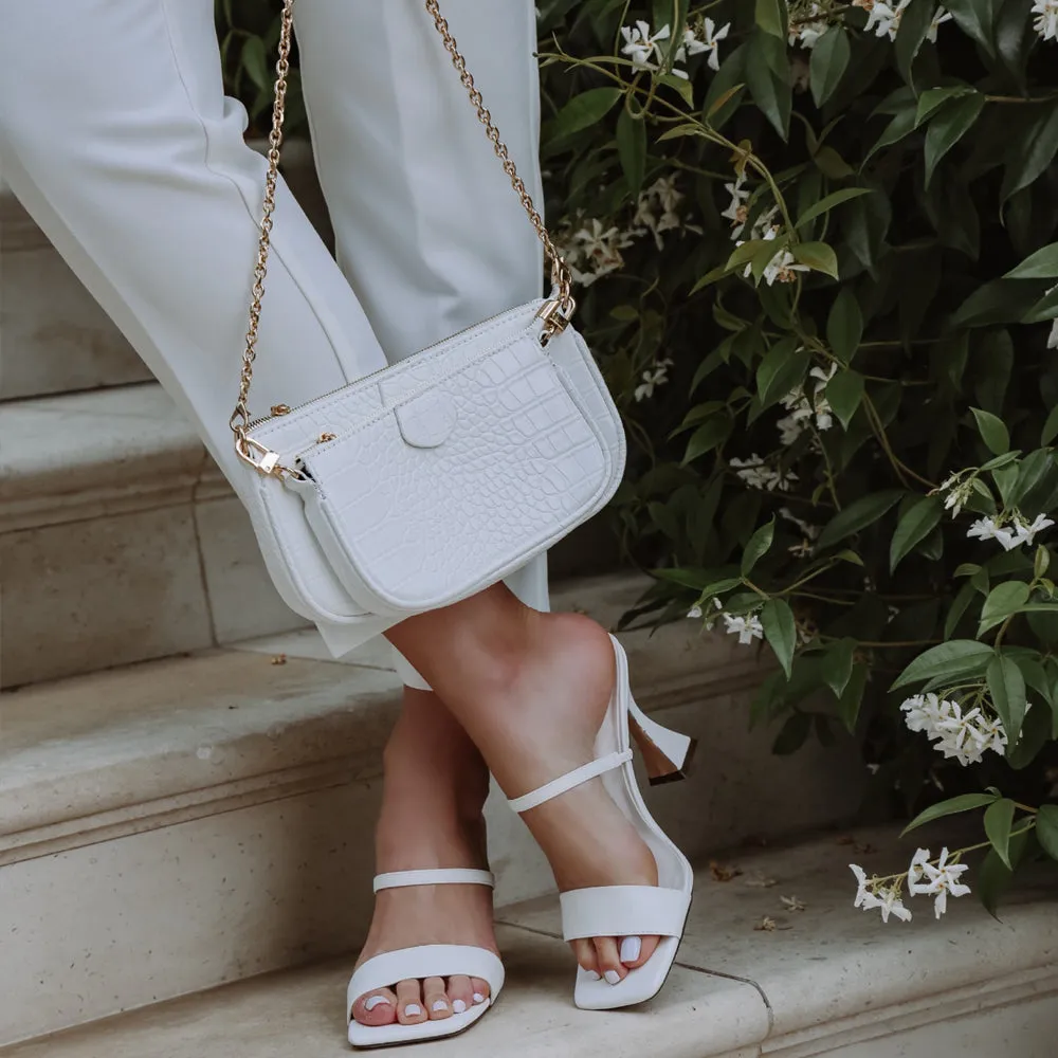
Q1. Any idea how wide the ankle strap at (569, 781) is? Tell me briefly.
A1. The ankle strap at (569, 781): about 0.01m.

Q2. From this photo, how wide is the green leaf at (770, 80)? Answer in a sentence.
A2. I'd estimate 0.03m.

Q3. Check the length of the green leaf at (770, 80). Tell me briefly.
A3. 0.07m end to end.

